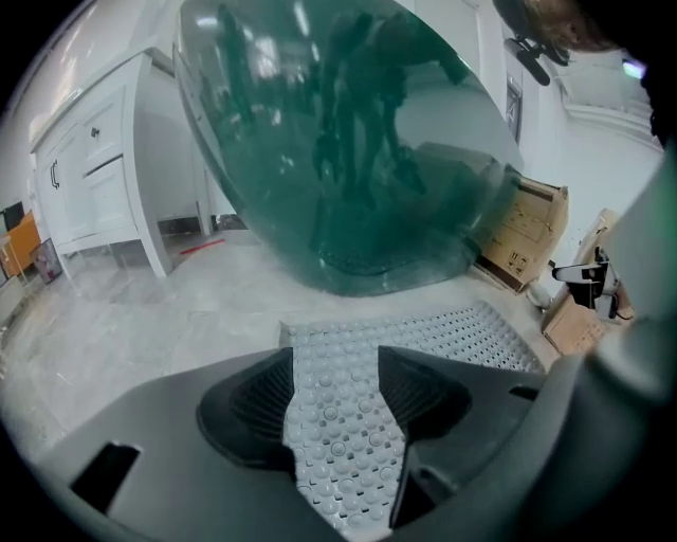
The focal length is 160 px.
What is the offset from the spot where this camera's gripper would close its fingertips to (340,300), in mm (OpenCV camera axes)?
(3, 23, 315)

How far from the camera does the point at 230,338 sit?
0.285 meters

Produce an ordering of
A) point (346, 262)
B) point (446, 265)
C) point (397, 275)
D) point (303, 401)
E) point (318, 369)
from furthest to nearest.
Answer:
1. point (446, 265)
2. point (397, 275)
3. point (346, 262)
4. point (318, 369)
5. point (303, 401)

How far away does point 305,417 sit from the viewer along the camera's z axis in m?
0.187

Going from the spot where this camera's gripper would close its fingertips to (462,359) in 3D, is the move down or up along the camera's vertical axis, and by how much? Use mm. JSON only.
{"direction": "down", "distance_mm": 143}

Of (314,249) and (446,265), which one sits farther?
(446,265)

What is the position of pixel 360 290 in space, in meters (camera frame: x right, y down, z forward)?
(0.065, 0.050, 0.423)

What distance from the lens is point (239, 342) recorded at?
0.282 metres

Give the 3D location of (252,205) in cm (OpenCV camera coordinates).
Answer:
(-15.8, -12.5, 27.1)

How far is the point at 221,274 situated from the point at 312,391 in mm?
451

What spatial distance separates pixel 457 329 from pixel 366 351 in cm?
26.5

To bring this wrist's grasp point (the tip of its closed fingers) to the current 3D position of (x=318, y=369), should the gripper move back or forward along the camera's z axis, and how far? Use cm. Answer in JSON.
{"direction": "forward", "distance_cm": 14.7}

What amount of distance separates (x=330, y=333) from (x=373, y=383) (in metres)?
0.131

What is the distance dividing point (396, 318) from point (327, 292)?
0.195 m

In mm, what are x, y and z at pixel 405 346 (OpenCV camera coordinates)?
(150, 161, 310)

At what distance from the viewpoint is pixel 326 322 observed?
1.148 feet

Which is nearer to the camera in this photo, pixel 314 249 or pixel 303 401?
pixel 303 401

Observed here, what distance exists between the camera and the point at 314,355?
0.921 ft

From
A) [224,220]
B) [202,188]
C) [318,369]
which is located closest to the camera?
[318,369]

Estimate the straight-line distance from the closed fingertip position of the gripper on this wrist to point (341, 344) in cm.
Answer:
21.7

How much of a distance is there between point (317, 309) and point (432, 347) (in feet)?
0.923

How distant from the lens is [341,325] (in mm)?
346

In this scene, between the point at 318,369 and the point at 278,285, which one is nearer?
the point at 318,369

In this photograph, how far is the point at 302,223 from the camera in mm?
291

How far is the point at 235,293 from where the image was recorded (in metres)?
0.398

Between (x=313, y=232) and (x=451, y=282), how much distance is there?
0.581 m

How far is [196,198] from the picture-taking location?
0.619 meters
